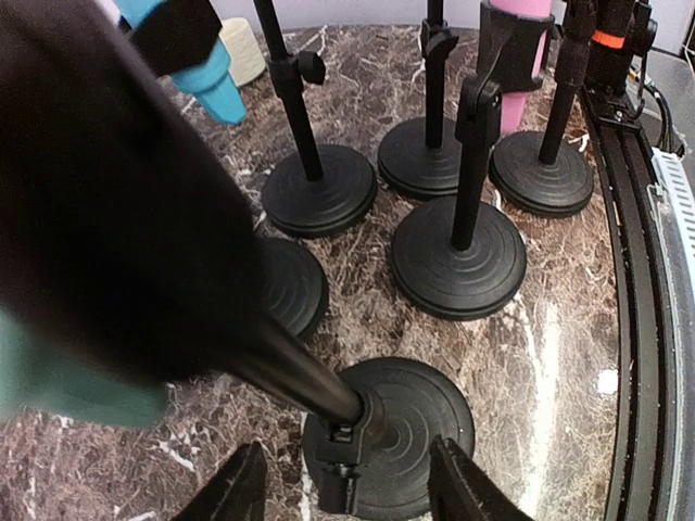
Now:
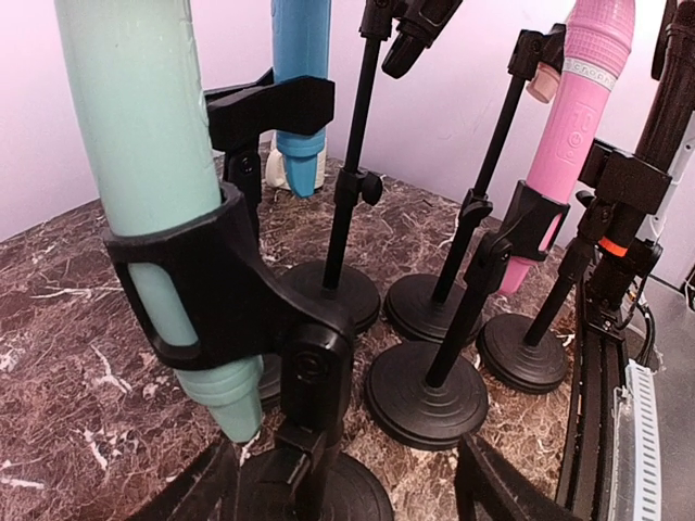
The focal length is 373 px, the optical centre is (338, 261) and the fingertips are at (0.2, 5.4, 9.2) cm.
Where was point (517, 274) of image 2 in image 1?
[515, 109]
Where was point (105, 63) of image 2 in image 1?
out of view
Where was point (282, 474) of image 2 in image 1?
[337, 504]
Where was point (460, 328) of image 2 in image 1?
[471, 180]
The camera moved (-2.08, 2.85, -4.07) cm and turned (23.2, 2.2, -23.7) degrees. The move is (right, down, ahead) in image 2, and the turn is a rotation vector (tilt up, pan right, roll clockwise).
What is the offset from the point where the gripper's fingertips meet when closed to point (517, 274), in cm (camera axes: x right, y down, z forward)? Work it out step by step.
Same point in image 1: (515, 109)
Lens distortion: too large to triangulate
Estimated depth ≈ 24.4 cm
Right of the camera ≈ 12.7 cm
Down from the camera ≈ 0.9 cm
From the fingertips = (right, down, depth) − fingertips = (12.7, 0.9, 24.4) − (0.2, 5.4, 9.2) = (12.5, -4.5, 15.2) cm
If I closed now, would that point be between the fingertips? no
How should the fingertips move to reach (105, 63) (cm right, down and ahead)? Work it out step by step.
Same point in image 1: out of view, so can't triangulate
Estimated depth ≈ 6.1 cm
Right of the camera ≈ -5.0 cm
Down from the camera ≈ -4.2 cm
From the fingertips = (right, down, depth) − fingertips = (-5.0, -4.2, 6.1) − (0.2, 5.4, 9.2) = (-5.2, -9.6, -3.1) cm
If I closed now, would that point be between the fingertips? no
